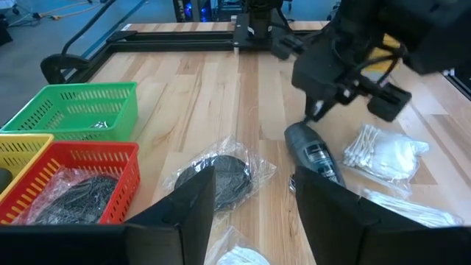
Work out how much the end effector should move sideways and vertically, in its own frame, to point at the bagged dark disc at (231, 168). Shift 0.7 in to the left and 3.6 in down.
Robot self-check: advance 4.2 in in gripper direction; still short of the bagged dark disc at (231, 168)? Yes
